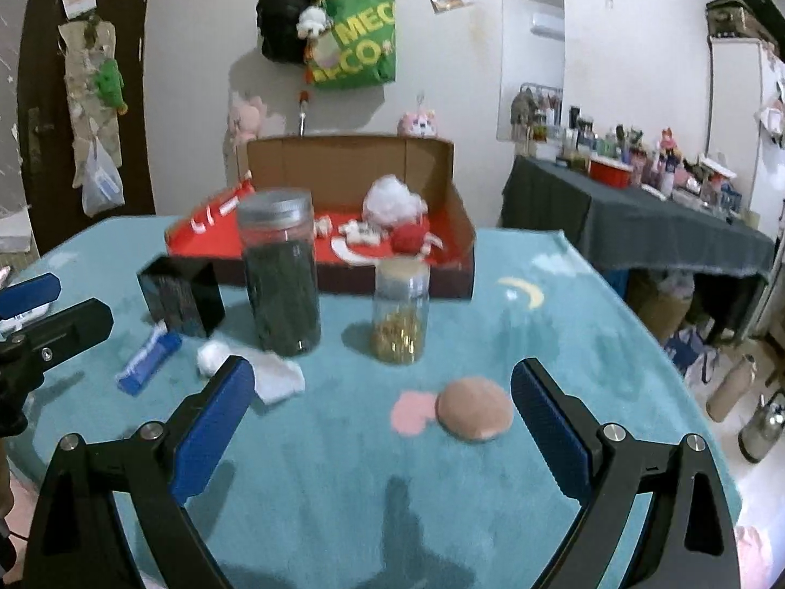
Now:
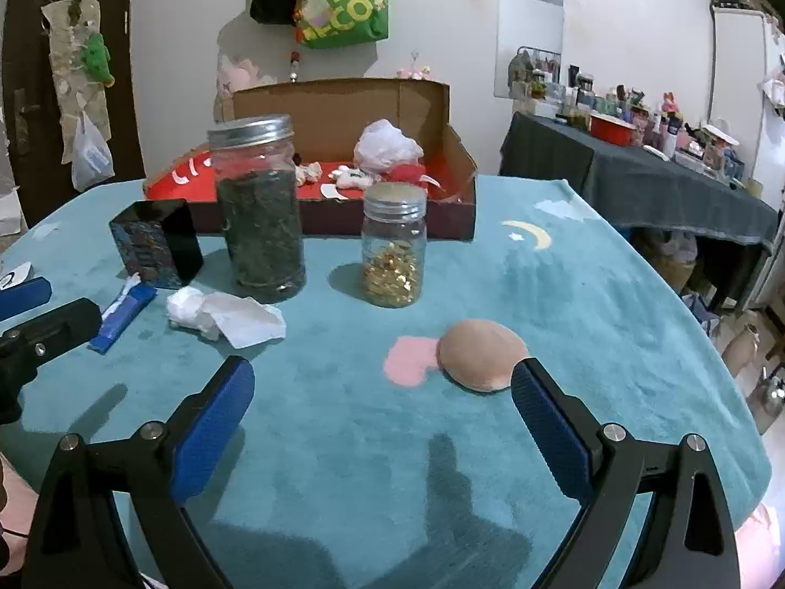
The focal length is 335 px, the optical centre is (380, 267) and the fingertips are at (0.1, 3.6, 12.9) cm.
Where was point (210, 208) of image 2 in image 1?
[231, 264]
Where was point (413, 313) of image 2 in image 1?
[416, 371]
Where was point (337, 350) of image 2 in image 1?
[349, 402]
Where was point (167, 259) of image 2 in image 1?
[194, 312]
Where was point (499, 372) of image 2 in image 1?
[487, 425]
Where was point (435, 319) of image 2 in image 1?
[434, 376]
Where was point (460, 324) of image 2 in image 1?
[456, 383]
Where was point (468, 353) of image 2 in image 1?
[462, 407]
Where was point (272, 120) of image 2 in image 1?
[296, 200]
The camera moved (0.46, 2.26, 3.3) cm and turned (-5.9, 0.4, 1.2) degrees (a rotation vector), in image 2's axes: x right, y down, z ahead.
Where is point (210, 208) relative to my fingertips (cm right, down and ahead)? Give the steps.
Match in image 1: (231, 264)
Lens distortion: too large to triangulate
Depth by eye ≈ 29.7 cm
Right of the camera ≈ -16.9 cm
Down from the camera ≈ -5.8 cm
Offset = (right, down, depth) − fingertips = (-16.9, -5.8, 29.7) − (0.1, 3.6, 12.9) = (-17.0, -9.4, 16.8) cm
Would the fingertips close on that exact spot? no
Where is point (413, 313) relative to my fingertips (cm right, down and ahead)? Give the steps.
Match in image 1: (416, 371)
Lens distortion: too large to triangulate
Depth by eye ≈ 22.5 cm
Right of the camera = (x − centre x) × depth / focal length = (413 − 380) × 22.5 / 335 = 2.2 cm
Down from the camera = (y − centre y) × depth / focal length = (313 − 267) × 22.5 / 335 = 3.1 cm
Offset = (right, down, depth) − fingertips = (2.2, 3.1, 22.5) − (0.1, 3.6, 12.9) = (2.1, -0.5, 9.6) cm
Would the fingertips close on that exact spot? no
